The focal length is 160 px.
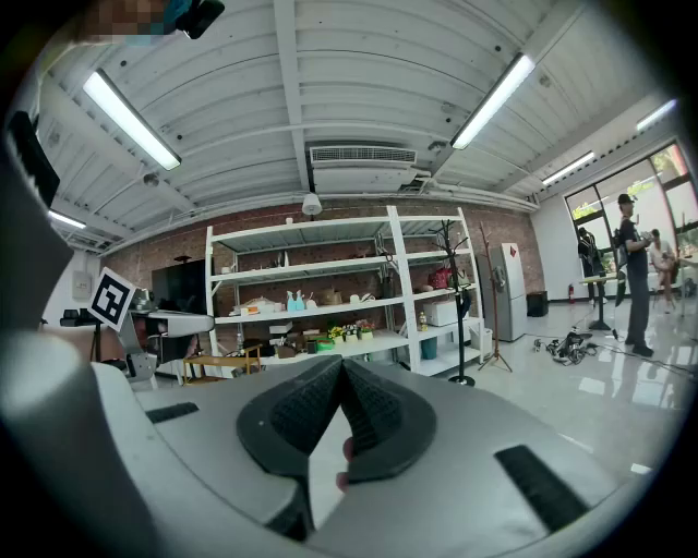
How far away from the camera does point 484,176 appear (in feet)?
7.451

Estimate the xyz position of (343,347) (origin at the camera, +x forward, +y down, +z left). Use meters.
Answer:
(1.593, 0.689, 0.027)

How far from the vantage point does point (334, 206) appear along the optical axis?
2297mm

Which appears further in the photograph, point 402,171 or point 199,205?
point 199,205

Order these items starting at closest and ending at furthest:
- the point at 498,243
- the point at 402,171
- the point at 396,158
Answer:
1. the point at 396,158
2. the point at 402,171
3. the point at 498,243

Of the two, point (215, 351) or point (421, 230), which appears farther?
point (421, 230)

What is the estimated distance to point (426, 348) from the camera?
1778 mm

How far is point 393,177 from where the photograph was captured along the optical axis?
6.354ft

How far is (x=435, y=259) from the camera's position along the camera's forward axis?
2.237 meters

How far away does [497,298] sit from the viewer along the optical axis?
199.1cm

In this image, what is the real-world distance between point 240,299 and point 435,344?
257.1cm

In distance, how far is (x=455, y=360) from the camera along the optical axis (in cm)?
161.4

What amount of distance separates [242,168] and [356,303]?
2224mm

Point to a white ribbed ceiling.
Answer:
(360, 99)

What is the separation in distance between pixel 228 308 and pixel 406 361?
2.420 meters

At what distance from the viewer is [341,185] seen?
2.049 meters

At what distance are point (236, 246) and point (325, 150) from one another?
152.2cm

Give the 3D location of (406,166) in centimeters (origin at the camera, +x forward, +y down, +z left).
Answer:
(183.7, -146.1, -78.5)
